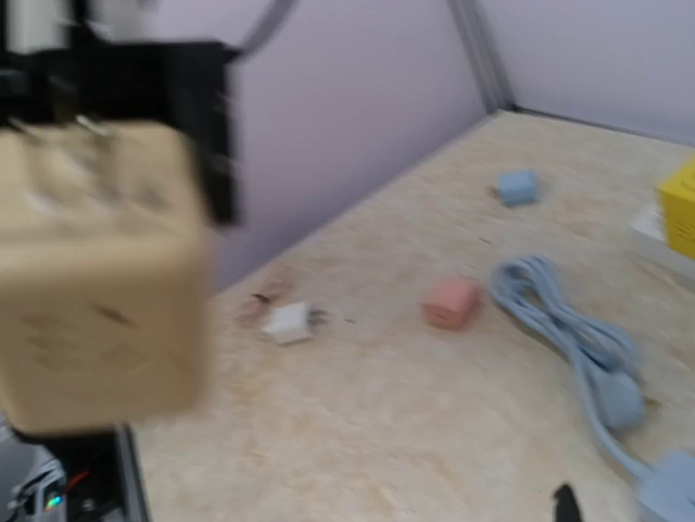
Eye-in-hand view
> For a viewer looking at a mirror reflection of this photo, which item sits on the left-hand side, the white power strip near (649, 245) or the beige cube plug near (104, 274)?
the white power strip
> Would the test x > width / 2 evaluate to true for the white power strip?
yes
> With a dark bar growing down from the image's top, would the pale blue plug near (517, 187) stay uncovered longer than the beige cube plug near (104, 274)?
no
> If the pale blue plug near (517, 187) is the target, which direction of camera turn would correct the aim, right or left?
right
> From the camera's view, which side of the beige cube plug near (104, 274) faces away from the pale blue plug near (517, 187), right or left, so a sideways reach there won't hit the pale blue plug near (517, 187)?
left
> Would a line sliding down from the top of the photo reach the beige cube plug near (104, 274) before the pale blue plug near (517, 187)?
no
